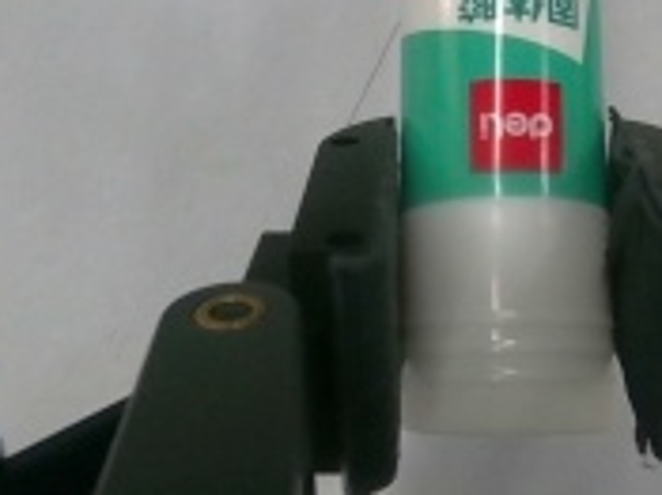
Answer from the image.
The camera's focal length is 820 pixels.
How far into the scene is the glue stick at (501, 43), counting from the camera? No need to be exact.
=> roughly 3 in
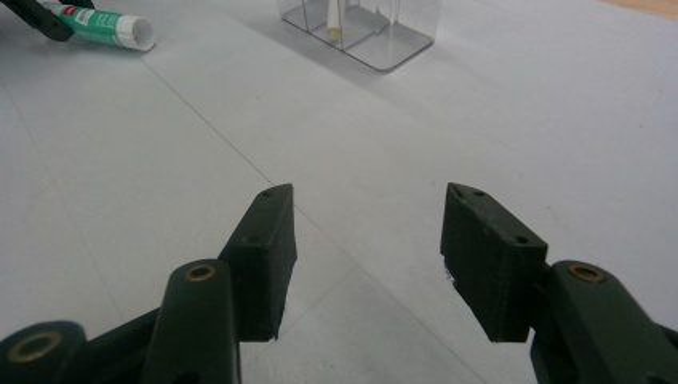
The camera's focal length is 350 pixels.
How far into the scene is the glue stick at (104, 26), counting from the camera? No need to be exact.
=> roughly 11 in
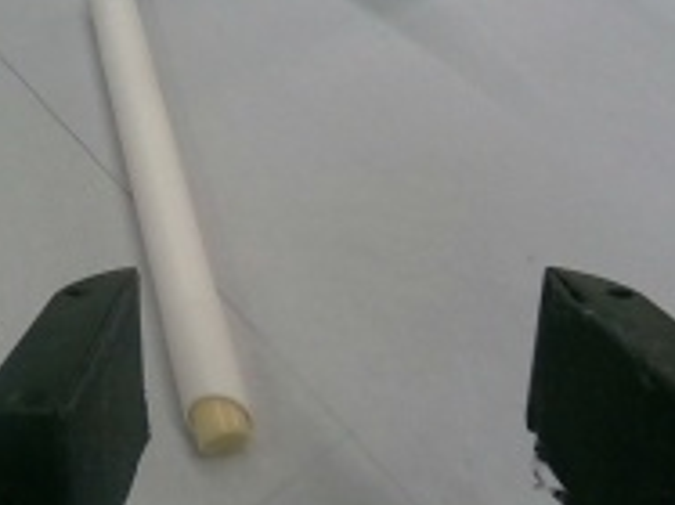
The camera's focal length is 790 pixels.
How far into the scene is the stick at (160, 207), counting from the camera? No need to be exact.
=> roughly 7 in
